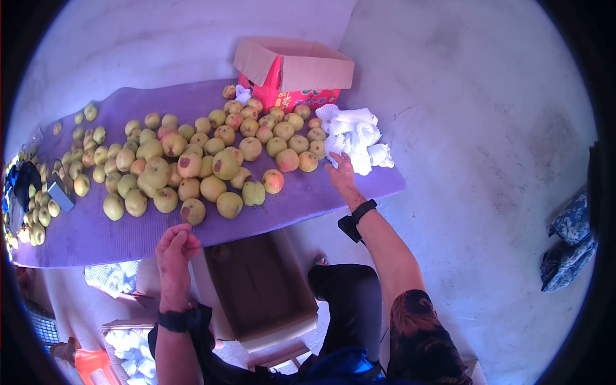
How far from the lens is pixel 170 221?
1.303ft

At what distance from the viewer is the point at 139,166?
1.272 ft

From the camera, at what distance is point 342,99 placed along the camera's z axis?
0.96 m

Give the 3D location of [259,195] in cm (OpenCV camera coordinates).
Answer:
(-10.0, 1.1, 45.7)

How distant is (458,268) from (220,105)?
1129 mm

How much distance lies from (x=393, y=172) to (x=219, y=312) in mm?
798

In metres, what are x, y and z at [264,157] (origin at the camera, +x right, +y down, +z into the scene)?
(-0.112, -0.100, 0.577)

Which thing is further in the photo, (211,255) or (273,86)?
(211,255)

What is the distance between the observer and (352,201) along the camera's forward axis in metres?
0.43

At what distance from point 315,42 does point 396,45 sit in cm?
41.9

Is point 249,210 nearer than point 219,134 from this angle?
Yes

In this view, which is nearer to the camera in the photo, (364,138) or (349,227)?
(349,227)

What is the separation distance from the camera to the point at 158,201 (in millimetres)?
371

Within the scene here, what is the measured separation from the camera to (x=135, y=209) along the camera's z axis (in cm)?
34.4

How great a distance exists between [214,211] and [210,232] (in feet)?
0.17

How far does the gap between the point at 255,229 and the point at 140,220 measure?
1.011ft

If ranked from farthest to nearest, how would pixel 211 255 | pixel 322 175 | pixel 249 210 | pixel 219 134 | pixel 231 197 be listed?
pixel 211 255 → pixel 322 175 → pixel 219 134 → pixel 249 210 → pixel 231 197

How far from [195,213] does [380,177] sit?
2.008 ft

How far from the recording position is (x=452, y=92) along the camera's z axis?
0.46m

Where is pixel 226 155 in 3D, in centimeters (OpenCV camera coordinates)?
(-17.4, -8.2, 42.7)

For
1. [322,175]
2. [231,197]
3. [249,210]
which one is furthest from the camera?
[322,175]

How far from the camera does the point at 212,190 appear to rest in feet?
1.41

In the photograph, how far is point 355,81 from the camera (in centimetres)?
86.1
